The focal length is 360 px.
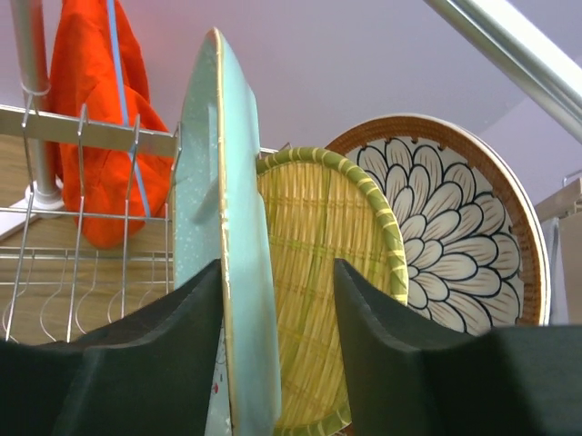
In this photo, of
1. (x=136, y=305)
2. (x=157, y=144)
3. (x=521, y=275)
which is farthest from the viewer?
(x=136, y=305)

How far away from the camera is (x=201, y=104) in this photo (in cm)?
22.5

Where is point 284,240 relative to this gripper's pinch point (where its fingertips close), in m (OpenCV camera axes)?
(0.000, -0.006, 0.089)

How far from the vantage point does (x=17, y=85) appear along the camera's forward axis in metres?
0.553

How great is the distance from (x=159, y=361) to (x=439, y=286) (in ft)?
0.591

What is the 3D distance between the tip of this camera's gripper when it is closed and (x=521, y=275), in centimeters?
11.1

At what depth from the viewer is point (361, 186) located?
194 millimetres

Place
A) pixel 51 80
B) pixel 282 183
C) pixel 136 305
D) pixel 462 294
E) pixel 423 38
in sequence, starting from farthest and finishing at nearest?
pixel 136 305
pixel 423 38
pixel 51 80
pixel 282 183
pixel 462 294

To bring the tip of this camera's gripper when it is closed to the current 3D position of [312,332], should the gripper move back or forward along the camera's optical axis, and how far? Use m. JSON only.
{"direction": "forward", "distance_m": 0.062}

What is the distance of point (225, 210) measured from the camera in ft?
0.414

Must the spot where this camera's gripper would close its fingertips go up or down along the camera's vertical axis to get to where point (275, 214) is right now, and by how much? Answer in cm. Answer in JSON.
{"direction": "up", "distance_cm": 2.3}

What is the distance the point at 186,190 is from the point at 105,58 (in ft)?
0.579

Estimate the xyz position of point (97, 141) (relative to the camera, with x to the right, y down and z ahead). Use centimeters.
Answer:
(-14.4, -5.8, 26.1)

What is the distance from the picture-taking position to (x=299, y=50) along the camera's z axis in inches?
20.02

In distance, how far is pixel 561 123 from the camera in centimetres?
16.3

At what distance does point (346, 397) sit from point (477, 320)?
0.081 metres

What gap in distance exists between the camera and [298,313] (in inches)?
8.71

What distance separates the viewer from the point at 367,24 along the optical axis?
0.476 m

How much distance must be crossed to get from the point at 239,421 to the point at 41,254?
0.536 m

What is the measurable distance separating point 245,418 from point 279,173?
0.535 feet

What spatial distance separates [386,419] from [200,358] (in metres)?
0.057

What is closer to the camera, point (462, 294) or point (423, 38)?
point (462, 294)

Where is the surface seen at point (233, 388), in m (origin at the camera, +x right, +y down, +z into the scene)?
(-0.018, 0.052, 0.109)

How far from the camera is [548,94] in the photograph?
156 millimetres

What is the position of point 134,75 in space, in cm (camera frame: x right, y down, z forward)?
(-19.0, -17.2, 42.3)

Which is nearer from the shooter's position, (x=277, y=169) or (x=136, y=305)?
(x=277, y=169)

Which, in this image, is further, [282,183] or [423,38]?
[423,38]
